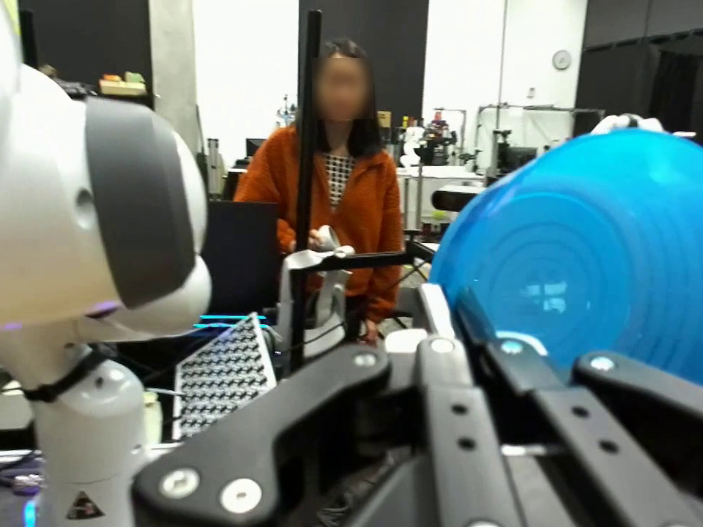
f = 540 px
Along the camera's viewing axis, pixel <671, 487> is 3.0 inches out.
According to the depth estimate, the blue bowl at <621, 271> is 7.6 inches from the camera.
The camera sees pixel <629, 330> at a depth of 7.6 inches.
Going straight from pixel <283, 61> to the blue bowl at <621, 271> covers 180.6 inches.
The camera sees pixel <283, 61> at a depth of 173.9 inches.
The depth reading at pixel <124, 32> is 135.6 inches.
